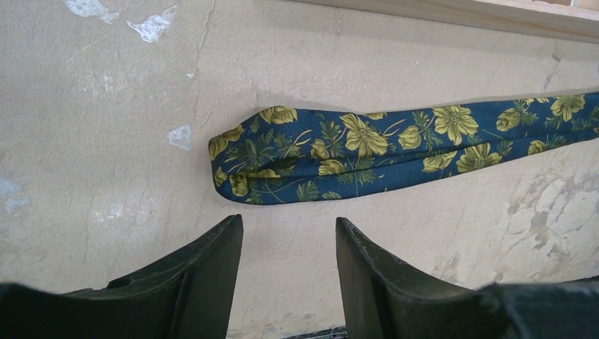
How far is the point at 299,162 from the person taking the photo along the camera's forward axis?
21.9cm

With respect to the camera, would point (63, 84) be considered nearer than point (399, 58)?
Yes

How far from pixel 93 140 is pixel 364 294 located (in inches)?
7.67

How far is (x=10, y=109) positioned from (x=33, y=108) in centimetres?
1.1

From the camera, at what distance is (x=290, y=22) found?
211 millimetres

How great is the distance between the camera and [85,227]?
203 mm

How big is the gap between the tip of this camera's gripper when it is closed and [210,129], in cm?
10.1

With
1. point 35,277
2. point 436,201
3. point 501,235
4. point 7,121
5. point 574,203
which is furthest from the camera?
point 574,203

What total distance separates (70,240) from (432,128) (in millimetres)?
280

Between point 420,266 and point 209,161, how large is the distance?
224mm

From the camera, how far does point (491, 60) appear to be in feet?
0.875

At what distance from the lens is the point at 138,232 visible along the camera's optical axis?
21.4 centimetres

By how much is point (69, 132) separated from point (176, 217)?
3.35 inches

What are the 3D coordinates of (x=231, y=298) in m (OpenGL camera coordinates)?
(-0.029, -0.051, -0.122)

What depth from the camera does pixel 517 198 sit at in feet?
1.036

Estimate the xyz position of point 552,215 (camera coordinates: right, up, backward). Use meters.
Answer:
(0.280, -0.050, -0.338)

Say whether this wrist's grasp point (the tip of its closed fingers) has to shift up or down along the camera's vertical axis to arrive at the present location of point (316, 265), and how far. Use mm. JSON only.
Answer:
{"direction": "down", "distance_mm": 58}

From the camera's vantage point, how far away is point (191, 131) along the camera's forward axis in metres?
0.209

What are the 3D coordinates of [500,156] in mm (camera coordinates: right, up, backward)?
(185, 14, -283)

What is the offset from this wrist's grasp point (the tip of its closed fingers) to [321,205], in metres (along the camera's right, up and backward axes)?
(0.022, -0.004, -0.103)

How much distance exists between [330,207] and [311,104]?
0.086 meters

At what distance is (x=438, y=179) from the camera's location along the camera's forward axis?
0.270m

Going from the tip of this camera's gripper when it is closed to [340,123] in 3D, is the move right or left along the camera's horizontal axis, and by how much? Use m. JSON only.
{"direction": "right", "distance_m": 0.034}

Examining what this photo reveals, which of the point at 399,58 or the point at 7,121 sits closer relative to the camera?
the point at 7,121

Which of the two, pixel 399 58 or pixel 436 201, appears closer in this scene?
pixel 399 58

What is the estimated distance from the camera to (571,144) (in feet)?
1.044

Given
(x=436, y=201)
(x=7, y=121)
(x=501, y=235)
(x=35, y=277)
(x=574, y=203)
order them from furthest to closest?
(x=574, y=203) > (x=501, y=235) > (x=436, y=201) > (x=35, y=277) > (x=7, y=121)
